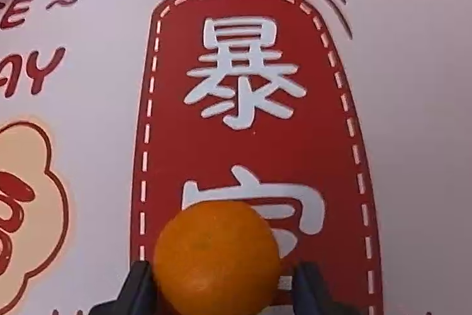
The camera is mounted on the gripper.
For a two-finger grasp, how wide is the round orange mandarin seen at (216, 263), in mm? Approx. 38 mm
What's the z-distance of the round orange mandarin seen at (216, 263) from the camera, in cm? Approx. 10.1 cm
